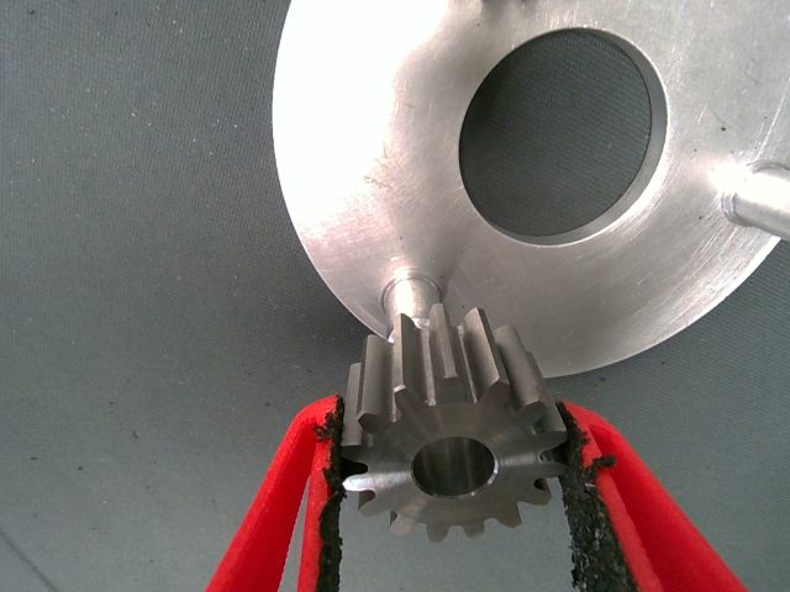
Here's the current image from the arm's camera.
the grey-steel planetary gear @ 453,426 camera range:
8.0 cm
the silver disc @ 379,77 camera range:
10.6 cm
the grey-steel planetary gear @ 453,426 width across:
3.8 cm
